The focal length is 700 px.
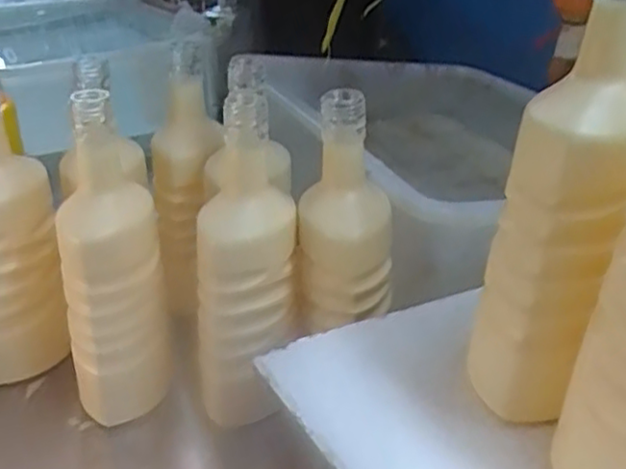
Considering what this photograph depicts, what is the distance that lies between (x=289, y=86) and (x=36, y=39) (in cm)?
48.2

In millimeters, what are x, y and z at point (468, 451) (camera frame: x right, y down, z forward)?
(86, 120, 391)

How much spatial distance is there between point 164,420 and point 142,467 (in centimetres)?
4.4

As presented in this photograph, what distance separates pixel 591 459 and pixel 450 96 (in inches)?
27.30

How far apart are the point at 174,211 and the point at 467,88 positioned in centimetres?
51.5

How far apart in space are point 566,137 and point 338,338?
0.690 feet

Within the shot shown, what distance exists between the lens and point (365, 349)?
1.569 ft

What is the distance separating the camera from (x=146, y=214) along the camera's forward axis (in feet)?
1.681

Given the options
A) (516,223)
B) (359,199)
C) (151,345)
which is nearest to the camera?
(516,223)

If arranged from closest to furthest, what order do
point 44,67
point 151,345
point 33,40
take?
point 151,345, point 44,67, point 33,40

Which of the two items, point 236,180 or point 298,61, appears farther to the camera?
point 298,61

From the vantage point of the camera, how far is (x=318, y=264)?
0.511m

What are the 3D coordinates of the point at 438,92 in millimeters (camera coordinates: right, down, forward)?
(169, -191, 958)

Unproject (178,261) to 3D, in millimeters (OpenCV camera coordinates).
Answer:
(-119, 24, 617)

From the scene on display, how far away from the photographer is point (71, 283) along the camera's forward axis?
19.06 inches

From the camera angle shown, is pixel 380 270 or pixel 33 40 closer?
pixel 380 270

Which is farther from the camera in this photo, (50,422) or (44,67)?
(44,67)

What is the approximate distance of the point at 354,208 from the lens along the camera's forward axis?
49.2cm

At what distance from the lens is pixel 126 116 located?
1.162m

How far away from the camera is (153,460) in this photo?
51.5 centimetres

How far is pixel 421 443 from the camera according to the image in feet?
1.291

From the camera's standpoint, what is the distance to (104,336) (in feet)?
1.676

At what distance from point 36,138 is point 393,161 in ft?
1.591
